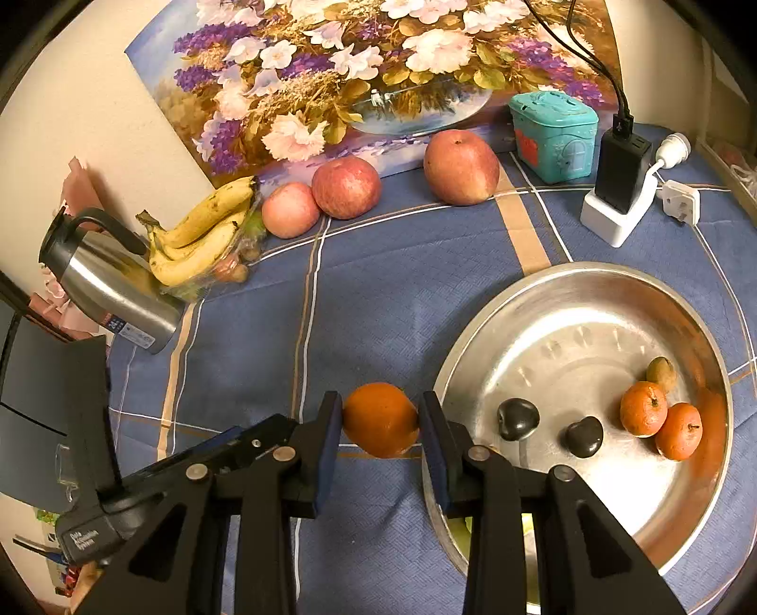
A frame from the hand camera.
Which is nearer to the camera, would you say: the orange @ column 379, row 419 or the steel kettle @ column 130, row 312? The orange
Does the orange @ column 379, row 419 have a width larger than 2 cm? Yes
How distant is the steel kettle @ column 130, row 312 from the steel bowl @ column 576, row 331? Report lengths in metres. 0.512 m
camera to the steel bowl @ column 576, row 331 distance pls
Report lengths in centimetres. 17.3 cm
